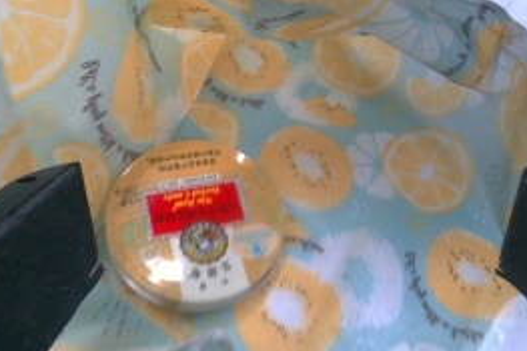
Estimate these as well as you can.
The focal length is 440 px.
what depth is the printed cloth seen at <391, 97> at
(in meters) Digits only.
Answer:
0.250
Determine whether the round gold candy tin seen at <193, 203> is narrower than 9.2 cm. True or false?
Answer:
true
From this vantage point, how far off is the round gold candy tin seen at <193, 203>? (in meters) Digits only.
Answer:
0.172
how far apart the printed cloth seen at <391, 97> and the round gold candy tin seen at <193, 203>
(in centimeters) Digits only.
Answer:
14.3
